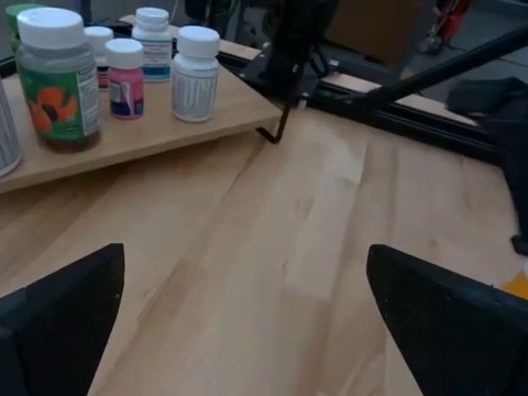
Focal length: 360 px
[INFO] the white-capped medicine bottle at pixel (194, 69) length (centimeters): 9.9
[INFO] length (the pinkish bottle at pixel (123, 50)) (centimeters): 8.2
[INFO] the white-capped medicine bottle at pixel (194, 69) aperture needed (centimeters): 5.0
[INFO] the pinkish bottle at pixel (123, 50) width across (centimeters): 3.6
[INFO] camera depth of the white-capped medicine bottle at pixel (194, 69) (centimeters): 37.5
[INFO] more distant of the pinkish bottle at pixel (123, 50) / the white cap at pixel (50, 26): pinkish bottle
